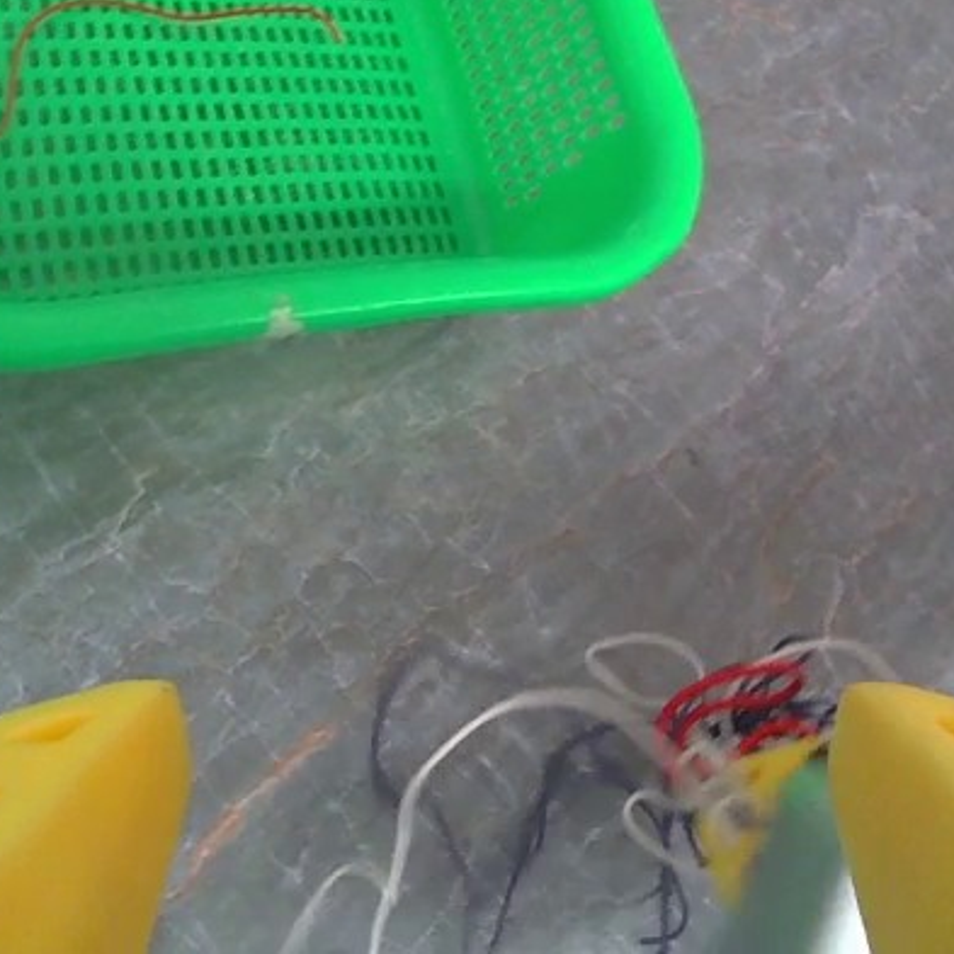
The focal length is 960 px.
fingertip plane to the green basket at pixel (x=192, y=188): 257 millimetres
the green basket left-right relation to gripper: Left
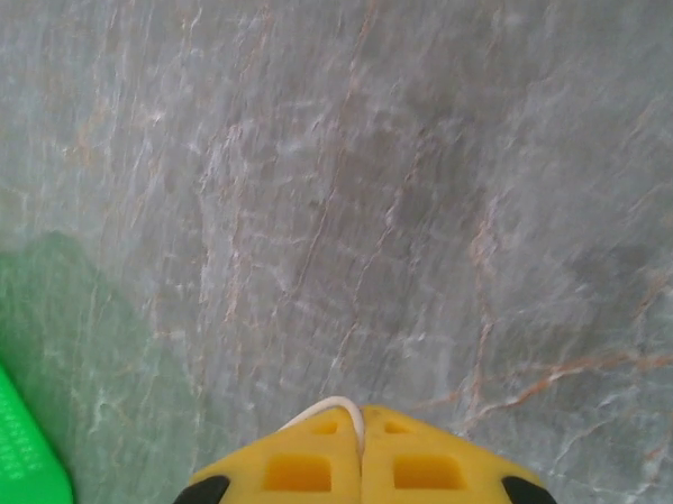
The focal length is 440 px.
fingertip plane to the green basket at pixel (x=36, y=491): 111 millimetres
the green basket left-right relation to gripper: Left
